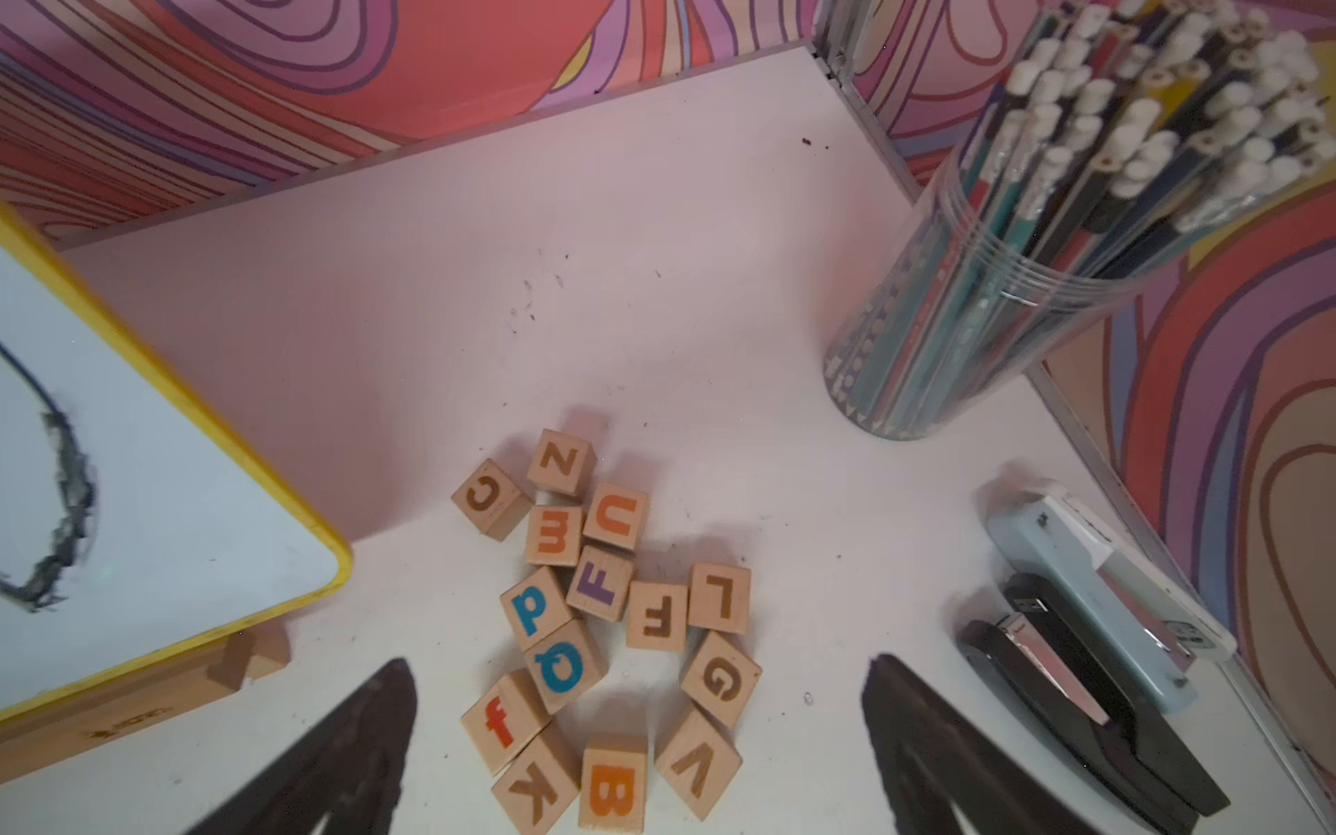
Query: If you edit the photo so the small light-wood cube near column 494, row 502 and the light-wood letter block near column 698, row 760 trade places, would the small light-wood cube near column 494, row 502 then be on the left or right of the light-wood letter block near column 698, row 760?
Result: Right
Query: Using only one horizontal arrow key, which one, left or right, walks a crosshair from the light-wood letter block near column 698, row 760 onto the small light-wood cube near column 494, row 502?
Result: Left
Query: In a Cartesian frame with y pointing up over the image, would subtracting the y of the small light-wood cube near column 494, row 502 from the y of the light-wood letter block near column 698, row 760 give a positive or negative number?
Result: Negative
